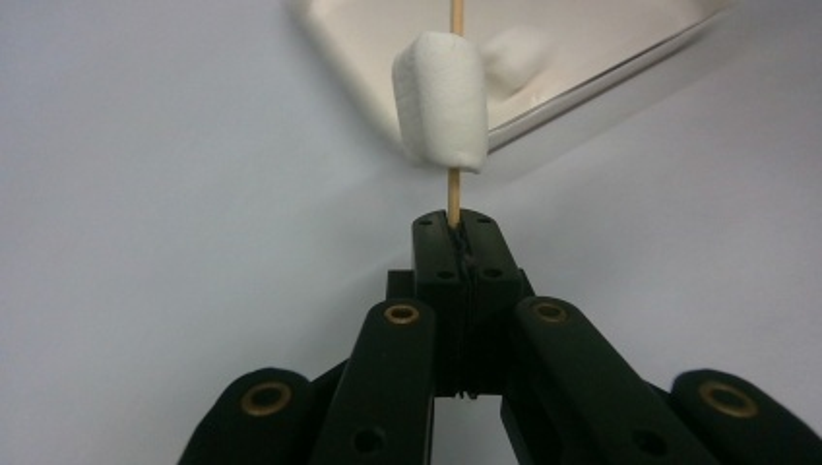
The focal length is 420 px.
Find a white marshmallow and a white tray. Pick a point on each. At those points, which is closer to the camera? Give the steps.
White marshmallow: at (437, 66), depth ≈ 9.3 cm
White tray: at (611, 35), depth ≈ 17.5 cm
Depths: 9.3 < 17.5
Answer: white marshmallow
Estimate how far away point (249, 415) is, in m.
0.05
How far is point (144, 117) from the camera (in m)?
0.20
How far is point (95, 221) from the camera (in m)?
0.17
